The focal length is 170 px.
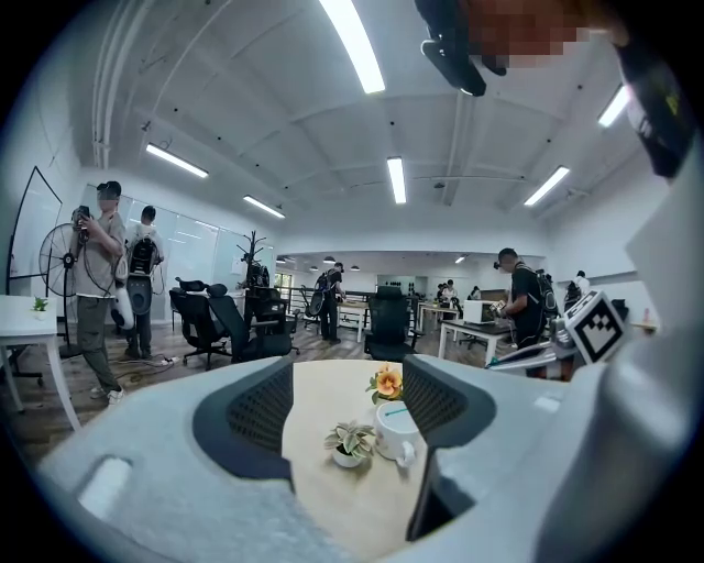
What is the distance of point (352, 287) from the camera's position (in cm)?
589.4

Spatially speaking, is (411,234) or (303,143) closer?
(303,143)

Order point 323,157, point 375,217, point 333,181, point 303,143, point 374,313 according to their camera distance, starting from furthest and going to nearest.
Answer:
point 375,217 → point 333,181 → point 323,157 → point 303,143 → point 374,313

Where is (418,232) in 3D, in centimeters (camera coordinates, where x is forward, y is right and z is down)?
(397.7, 167.7, -119.7)

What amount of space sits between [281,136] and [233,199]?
7.727ft

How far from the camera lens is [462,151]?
7.078 ft

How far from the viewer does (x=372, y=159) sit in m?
2.939

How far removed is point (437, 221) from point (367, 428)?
4522mm

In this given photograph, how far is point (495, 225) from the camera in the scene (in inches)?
130.74

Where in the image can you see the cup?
(395,430)

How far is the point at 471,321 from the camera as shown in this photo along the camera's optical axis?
1.669 meters

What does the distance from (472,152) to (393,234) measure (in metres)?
2.579

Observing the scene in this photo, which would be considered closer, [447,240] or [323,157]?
[323,157]

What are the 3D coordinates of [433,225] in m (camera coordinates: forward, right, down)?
(3.857, 2.060, -1.359)

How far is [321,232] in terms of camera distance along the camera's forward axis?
16.115 feet

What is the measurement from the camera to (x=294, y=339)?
10.099 feet

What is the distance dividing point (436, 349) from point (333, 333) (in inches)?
82.44

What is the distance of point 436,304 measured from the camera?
4.410 metres
